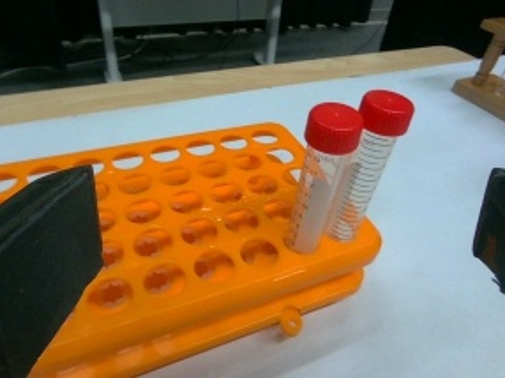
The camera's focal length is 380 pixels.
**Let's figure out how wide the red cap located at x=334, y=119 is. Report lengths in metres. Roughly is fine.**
0.02 metres.

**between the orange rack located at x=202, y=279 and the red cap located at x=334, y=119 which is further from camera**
The orange rack.

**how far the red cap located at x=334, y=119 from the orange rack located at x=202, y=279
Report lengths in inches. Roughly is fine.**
3 inches.

